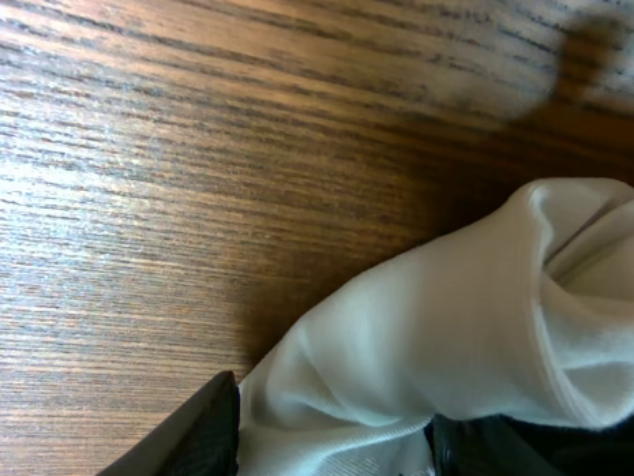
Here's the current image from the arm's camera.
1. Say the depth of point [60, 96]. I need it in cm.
6.4
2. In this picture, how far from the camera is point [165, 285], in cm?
8.7
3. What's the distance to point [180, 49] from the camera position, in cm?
6.2
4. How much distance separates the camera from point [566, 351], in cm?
6.0
